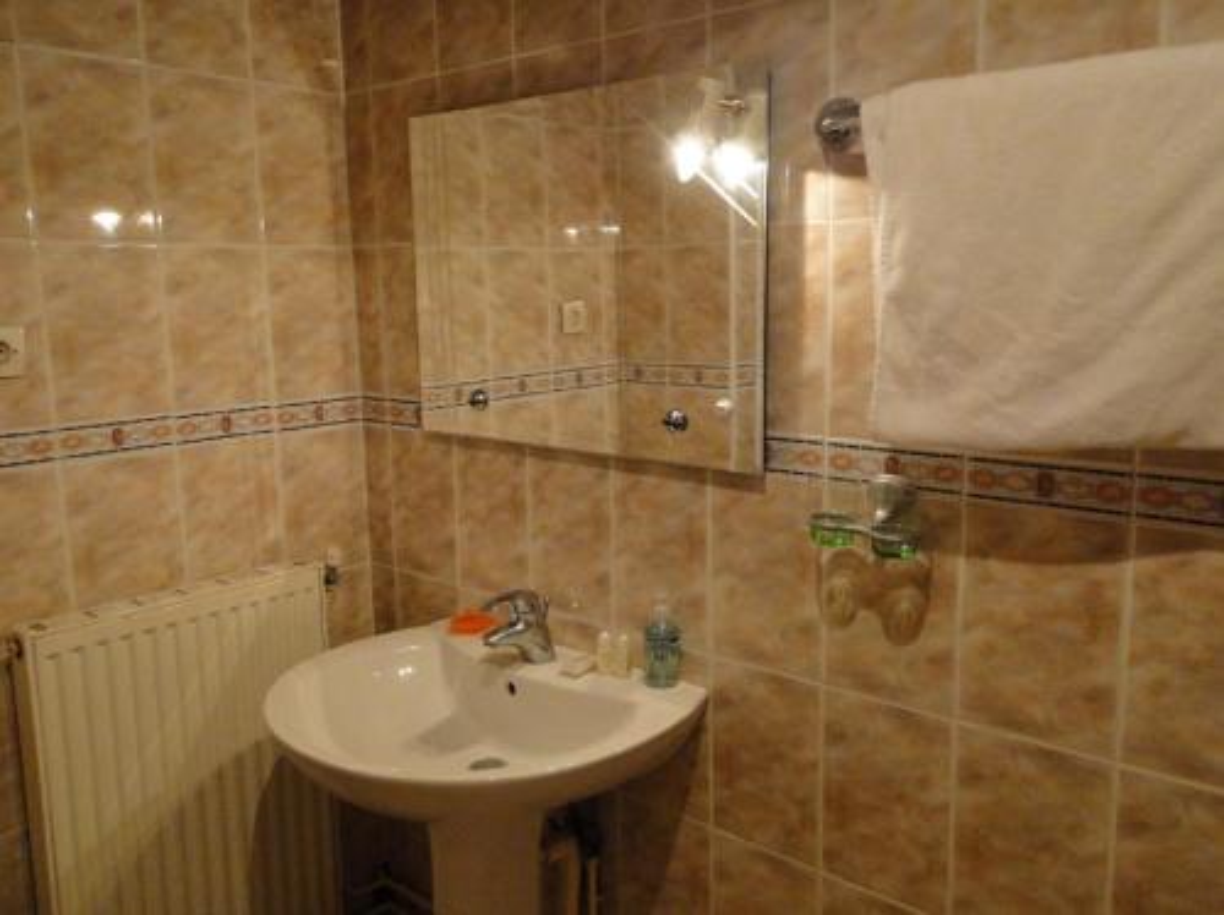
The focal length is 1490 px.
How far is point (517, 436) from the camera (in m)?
2.666
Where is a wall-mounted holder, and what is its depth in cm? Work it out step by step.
Pixel: (882, 524)
Endpoints: (811, 534), (916, 512)
Size in the image = √((916 − 811)² + (534 − 512)²) = 107 px
Physical size ≈ 15.4 cm
Distance = focal length × physical size / size in the image = 1490 × 15.4 / 107 = 214.4 cm
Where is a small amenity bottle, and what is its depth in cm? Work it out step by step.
Pixel: (662, 649)
Endpoints: (662, 603), (664, 688)
Size in the image = √((664 − 662)² + (688 − 603)²) = 85 px
Physical size ≈ 13.9 cm
Distance = focal length × physical size / size in the image = 1490 × 13.9 / 85 = 243.7 cm
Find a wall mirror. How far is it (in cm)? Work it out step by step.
Pixel: (598, 267)
Endpoints: (593, 448), (603, 86)
Size in the image = √((603 − 593)² + (448 − 86)²) = 362 px
Physical size ≈ 60.2 cm
Distance = focal length × physical size / size in the image = 1490 × 60.2 / 362 = 247.8 cm
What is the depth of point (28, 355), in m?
2.484
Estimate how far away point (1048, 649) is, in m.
2.055
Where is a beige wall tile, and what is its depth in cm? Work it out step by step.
Pixel: (1041, 622)
Endpoints: (1034, 510), (1051, 740)
Size in the image = √((1051 − 1034)² + (740 − 510)²) = 231 px
Physical size ≈ 31.8 cm
Distance = focal length × physical size / size in the image = 1490 × 31.8 / 231 = 205.1 cm
